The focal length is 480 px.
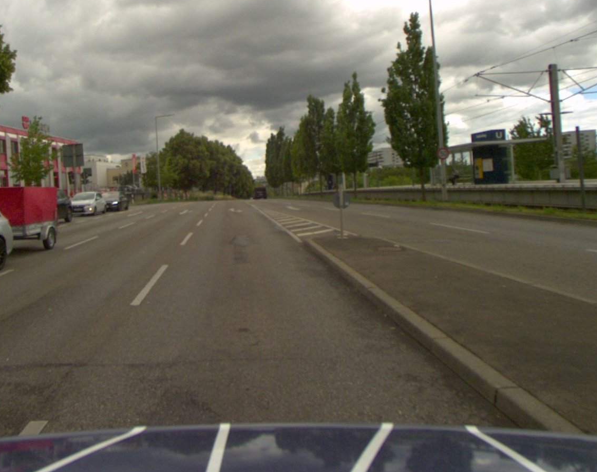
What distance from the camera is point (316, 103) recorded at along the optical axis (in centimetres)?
4732

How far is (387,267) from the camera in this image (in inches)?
334

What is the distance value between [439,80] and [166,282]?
76.7ft

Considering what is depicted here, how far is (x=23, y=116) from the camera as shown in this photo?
44632 millimetres

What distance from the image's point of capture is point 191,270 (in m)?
9.26

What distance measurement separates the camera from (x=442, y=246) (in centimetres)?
1202

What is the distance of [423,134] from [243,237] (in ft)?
51.3

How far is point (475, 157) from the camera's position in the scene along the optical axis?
3532 centimetres

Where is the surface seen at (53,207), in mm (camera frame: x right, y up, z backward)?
(-6568, 720, -11974)

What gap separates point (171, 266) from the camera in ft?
31.5

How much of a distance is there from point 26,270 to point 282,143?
67.2 meters

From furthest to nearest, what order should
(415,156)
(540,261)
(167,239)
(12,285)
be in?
(415,156), (167,239), (540,261), (12,285)

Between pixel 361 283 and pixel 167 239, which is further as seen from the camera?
pixel 167 239

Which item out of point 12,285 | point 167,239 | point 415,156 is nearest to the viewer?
point 12,285

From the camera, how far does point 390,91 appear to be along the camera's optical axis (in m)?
28.3

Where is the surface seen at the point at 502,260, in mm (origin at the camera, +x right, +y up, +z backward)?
(3801, -399, -10077)

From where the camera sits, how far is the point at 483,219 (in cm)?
1807

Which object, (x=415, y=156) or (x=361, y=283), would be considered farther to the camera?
(x=415, y=156)

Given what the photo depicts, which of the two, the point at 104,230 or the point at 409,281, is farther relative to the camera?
the point at 104,230

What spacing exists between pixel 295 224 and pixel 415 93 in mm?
12762

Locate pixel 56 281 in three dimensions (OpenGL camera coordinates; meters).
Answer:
(-4.40, -0.82, -8.24)

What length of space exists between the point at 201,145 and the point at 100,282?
67.8 metres

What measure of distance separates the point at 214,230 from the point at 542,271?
34.3 feet
